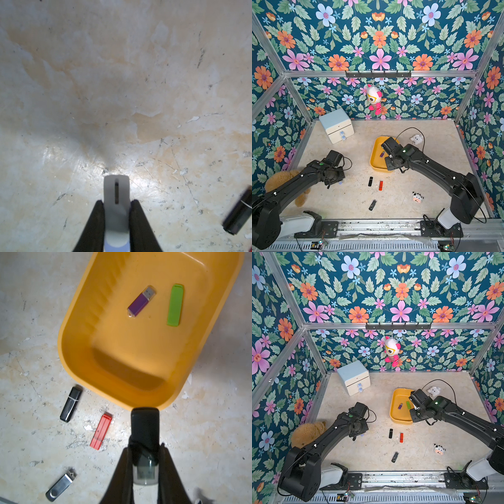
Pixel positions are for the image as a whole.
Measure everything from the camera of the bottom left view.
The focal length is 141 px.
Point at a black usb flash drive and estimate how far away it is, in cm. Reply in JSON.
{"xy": [145, 426], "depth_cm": 8.1}
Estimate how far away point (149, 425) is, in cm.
8.1
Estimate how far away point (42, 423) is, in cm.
24.7
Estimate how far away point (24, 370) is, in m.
0.246
